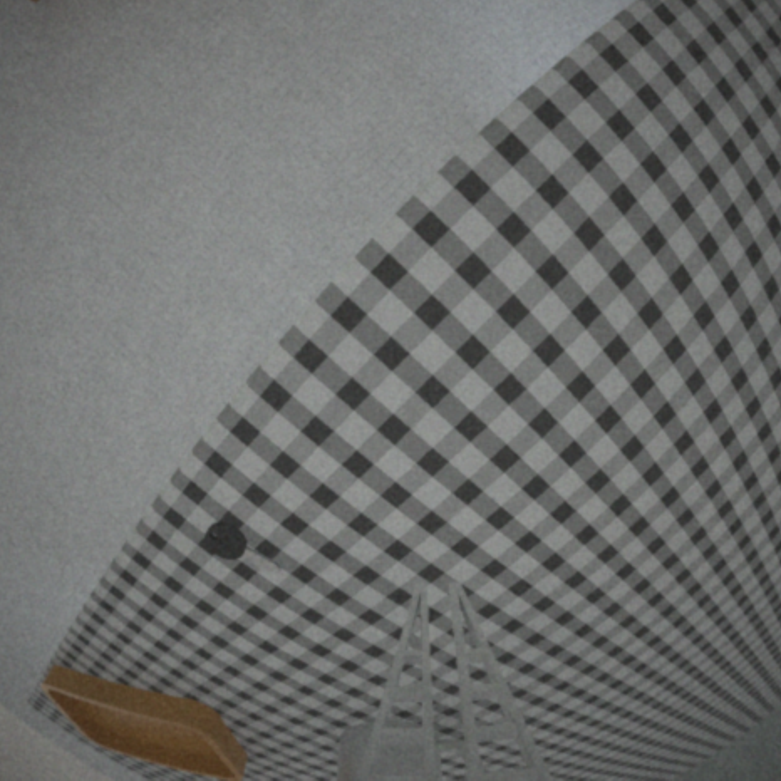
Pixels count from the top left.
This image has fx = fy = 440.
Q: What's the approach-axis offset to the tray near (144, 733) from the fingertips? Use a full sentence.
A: Counting only the direction the gripper points, the tray near (144, 733) is ahead of the jaw tips by 5.0 cm.
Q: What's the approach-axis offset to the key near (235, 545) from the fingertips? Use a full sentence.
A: Counting only the direction the gripper points, the key near (235, 545) is ahead of the jaw tips by 5.0 cm.
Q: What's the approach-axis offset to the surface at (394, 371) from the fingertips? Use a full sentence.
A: Counting only the direction the gripper points, the surface at (394, 371) is ahead of the jaw tips by 5.3 cm.
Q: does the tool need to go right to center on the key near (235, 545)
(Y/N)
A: N
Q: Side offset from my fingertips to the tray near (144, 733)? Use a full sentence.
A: Lining my fingers up with the tray near (144, 733) takes a sideways move of 23.3 cm to the left.
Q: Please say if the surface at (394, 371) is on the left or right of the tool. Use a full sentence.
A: With the gripper as reference, the surface at (394, 371) sits to the left.
